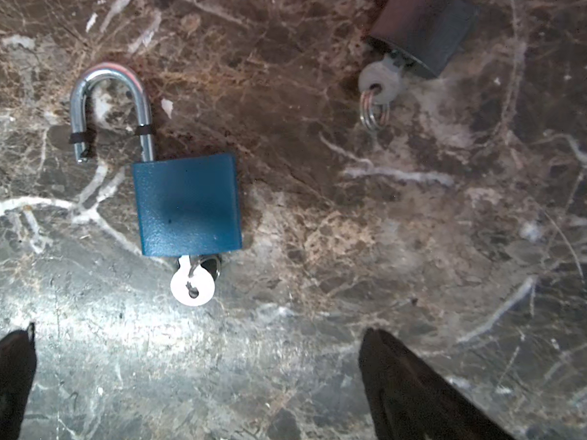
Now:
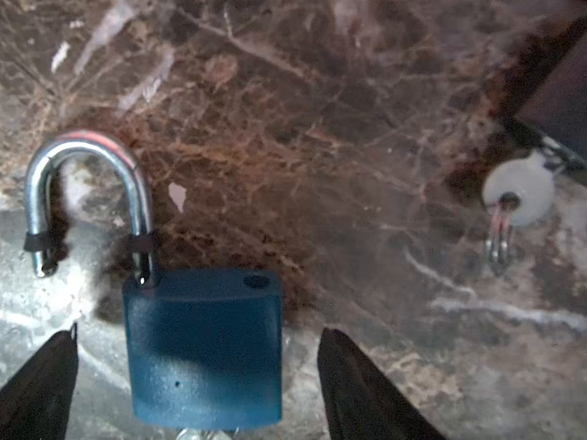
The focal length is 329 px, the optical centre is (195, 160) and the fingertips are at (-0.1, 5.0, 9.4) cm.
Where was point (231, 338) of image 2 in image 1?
[203, 185]
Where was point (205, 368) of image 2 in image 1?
[188, 208]
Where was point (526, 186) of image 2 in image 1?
[384, 78]
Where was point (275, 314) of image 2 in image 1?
[232, 168]
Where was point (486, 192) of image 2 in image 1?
[360, 84]
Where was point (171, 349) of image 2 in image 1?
[165, 197]
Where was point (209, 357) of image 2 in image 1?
[190, 200]
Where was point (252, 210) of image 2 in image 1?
[216, 114]
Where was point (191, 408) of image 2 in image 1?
[180, 238]
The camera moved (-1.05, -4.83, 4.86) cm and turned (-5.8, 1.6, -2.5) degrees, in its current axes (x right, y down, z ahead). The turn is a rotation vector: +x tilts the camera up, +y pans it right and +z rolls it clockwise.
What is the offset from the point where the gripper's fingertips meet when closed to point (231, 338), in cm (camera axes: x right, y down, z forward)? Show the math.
Match in image 1: (203, 185)
Lens distortion: small
Corrected for the turn = (203, 185) rotated by (5.8, -1.6, 2.5) degrees = (193, 152)
Disparity in y = 152 − 338 = -186 px
Pixels from centre = 152 − 160 = -8 px
Depth = (focal length × move down − pixels from centre × move ahead) ÷ disparity = (329 × (-4.83) − (-8) × 4.86) ÷ (-186) = (-1589.07 − (-38.88)) ÷ (-186) = -1550.19 ÷ (-186) = 8.3 cm
Right of the camera ≈ 0.9 cm
Down from the camera ≈ 4.2 cm
Offset = (right, down, depth) − fingertips = (0.9, 4.2, 8.3) − (-0.1, 5.0, 9.4) = (1.0, -0.8, -1.1) cm
Is that point where the fingertips would close? maybe
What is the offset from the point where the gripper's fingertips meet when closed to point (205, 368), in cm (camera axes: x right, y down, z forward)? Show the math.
Match in image 1: (188, 208)
Lens distortion: small
Corrected for the turn = (188, 208) rotated by (5.8, -1.6, 2.5) degrees = (178, 174)
Disparity in y = 174 − 368 = -194 px
Pixels from centre = 174 − 160 = 14 px
Depth = (focal length × move down − pixels from centre × move ahead) ÷ disparity = (329 × (-4.83) − 14 × 4.86) ÷ (-194) = (-1589.07 − 68.04) ÷ (-194) = -1657.11 ÷ (-194) = 8.5 cm
Right of the camera ≈ 0.3 cm
Down from the camera ≈ 5.0 cm
Offset = (right, down, depth) − fingertips = (0.3, 5.0, 8.5) − (-0.1, 5.0, 9.4) = (0.4, 0.0, -0.9) cm
Is that point where the fingertips would close? yes
